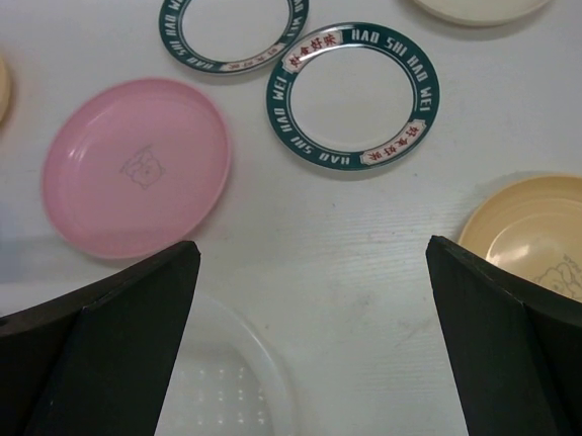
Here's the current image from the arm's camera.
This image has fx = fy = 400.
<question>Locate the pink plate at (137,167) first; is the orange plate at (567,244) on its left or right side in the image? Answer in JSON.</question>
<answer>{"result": "right"}</answer>
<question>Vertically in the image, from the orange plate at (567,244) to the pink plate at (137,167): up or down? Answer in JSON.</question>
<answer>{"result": "up"}</answer>
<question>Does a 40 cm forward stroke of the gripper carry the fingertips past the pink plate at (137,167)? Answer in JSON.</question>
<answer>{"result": true}</answer>
